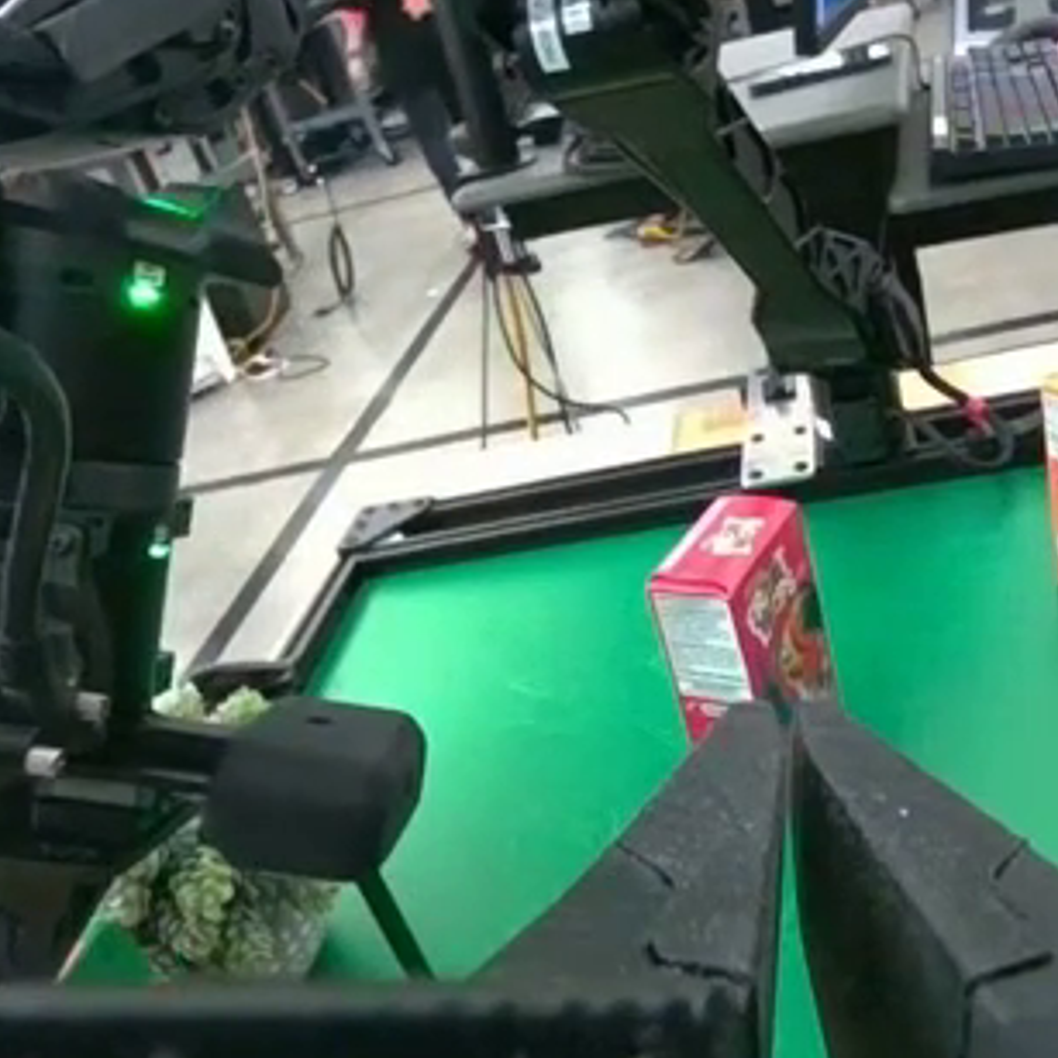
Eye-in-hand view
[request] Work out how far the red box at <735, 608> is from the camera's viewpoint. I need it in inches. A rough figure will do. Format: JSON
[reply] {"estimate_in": 18}
